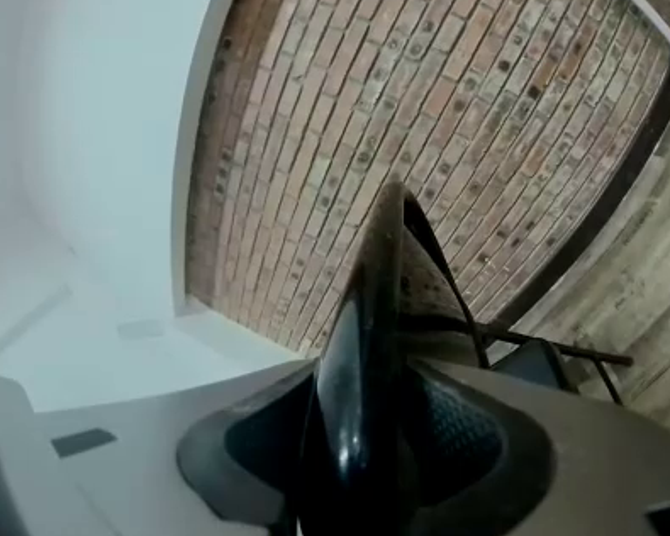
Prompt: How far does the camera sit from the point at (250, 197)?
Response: Around 35.4 inches.

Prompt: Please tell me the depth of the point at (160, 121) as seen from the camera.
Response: It's about 26.3 inches away.

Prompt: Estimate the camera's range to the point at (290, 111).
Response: It's roughly 27.2 inches from the lens.

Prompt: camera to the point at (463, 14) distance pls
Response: Its depth is about 16.3 inches.

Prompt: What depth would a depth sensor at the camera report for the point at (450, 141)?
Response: Somewhere near 24.2 inches.

